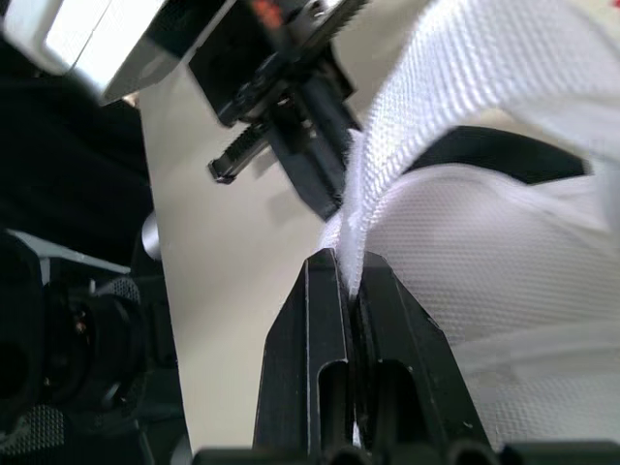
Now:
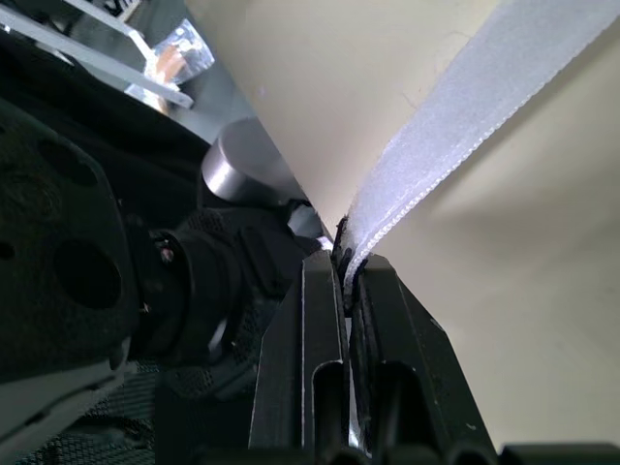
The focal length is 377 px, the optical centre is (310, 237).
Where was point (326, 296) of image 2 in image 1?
on the gripper
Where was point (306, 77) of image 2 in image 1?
[202, 238]
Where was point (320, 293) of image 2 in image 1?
on the gripper
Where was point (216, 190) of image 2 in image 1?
[149, 252]
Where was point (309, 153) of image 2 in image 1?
[188, 299]
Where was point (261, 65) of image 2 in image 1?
[179, 209]
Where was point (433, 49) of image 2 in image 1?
[270, 270]
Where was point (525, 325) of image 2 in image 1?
out of view
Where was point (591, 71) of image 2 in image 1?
hidden
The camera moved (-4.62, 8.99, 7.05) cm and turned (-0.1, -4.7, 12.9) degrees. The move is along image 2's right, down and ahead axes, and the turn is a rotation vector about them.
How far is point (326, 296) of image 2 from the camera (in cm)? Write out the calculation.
Same point in image 1: it moves with the camera, so can't triangulate
Depth ≈ 7.4 cm
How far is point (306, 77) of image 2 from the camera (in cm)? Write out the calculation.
Same point in image 1: (202, 238)
Lens distortion: small
With the camera's turn undone = (202, 238) rotated by (0.1, 4.7, -12.9) degrees = (237, 258)
Parallax in y = 258 − 77 = 181 px
Pixels from centre = 258 − 237 = 21 px
Depth = (focal length × move down − pixels from centre × move ahead) ÷ parallax = (377 × 8.99 − 21 × 7.05) ÷ 181 = (3389.23 − 148.05) ÷ 181 = 3241.18 ÷ 181 = 17.9 cm
